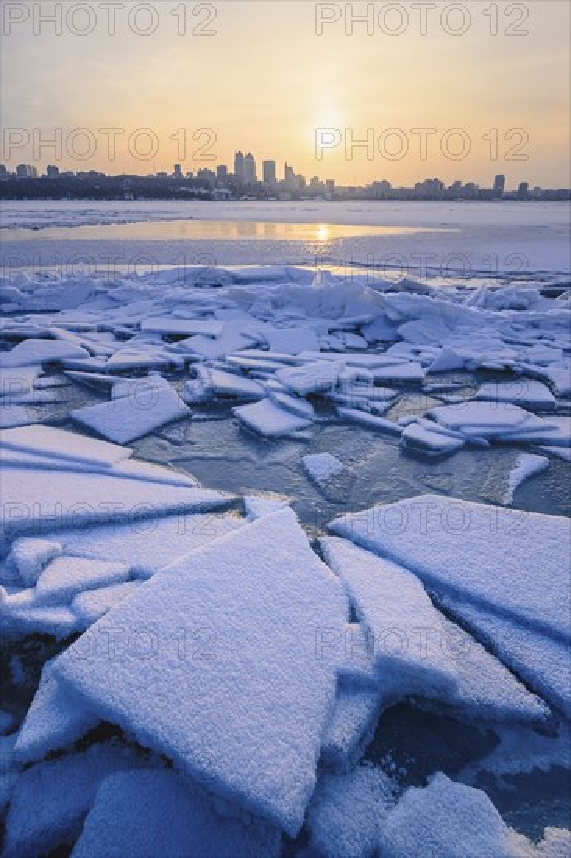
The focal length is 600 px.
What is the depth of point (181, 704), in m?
1.082
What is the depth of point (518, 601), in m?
1.431
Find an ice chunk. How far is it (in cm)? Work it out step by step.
Position in the image: (226, 666)
Endpoints: (223, 794), (230, 535)
Span in pixels = sqrt((230 - 223)^2 + (794 - 535)^2) = 259 px
Actual span ≈ 50.0 cm
Depth = focal length * actual span / span in pixels = 600 * 50.0 / 259 = 115.8 cm
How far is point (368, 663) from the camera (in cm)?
122.7
